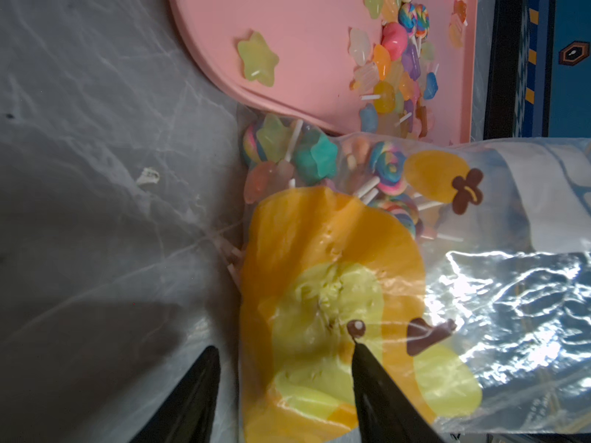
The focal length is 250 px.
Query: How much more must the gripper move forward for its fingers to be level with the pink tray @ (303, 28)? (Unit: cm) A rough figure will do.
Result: About 10 centimetres, forward only.
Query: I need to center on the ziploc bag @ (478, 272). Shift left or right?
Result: I'd say right.
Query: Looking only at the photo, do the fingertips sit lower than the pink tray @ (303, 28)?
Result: Yes.
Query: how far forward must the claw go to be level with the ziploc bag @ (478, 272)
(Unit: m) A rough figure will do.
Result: It's 0.02 metres.
